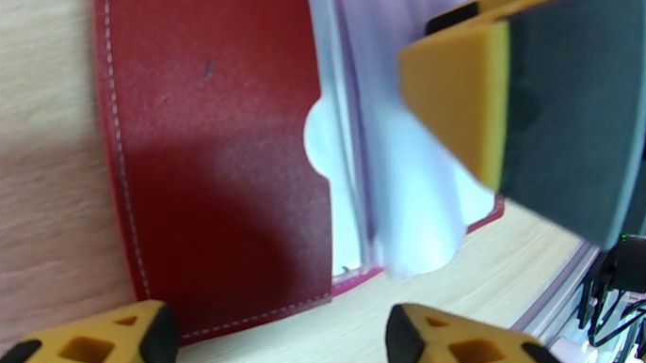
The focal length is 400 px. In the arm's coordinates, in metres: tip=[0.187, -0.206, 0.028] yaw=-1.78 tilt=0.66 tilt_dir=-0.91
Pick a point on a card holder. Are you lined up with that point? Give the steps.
Card holder: pixel (206, 154)
Spot straight below the gripper: (259, 301)
Offset right in the image: about -0.015 m
Offset up in the image: about 0.042 m
Image right, in the arm's axes = (cos(yaw), sin(yaw)) = (cos(-1.78), sin(-1.78)) = (-0.208, -0.978)
Image up, in the arm's axes = (-sin(yaw), cos(yaw)) = (0.978, -0.208)
Move = offset right * image right + offset up * image up = -0.015 * (-0.208, -0.978) + 0.042 * (0.978, -0.208) = (0.044, 0.006) m
New position = tip + move = (0.187, -0.206) + (0.044, 0.006) = (0.231, -0.200) m
Distance to move = sqrt(0.044^2 + 0.006^2) = 0.044 m
Lined up (within 0.02 m)? 0.044 >= 0.02, so no
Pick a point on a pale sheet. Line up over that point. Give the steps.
Pale sheet: pixel (404, 184)
Spot straight below the gripper: (259, 301)
Offset right in the image: about 0.044 m
Offset up in the image: about 0.032 m
Image right, in the arm's axes = (cos(yaw), sin(yaw)) = (cos(-1.78), sin(-1.78)) = (-0.208, -0.978)
Image up, in the arm's axes = (-sin(yaw), cos(yaw)) = (0.978, -0.208)
Move = offset right * image right + offset up * image up = 0.044 * (-0.208, -0.978) + 0.032 * (0.978, -0.208) = (0.022, -0.050) m
New position = tip + move = (0.187, -0.206) + (0.022, -0.050) = (0.209, -0.256) m
Distance to move = sqrt(0.022^2 + (-0.050)^2) = 0.055 m
Lined up to begin with (within 0.02 m)? 0.055 >= 0.02, so no
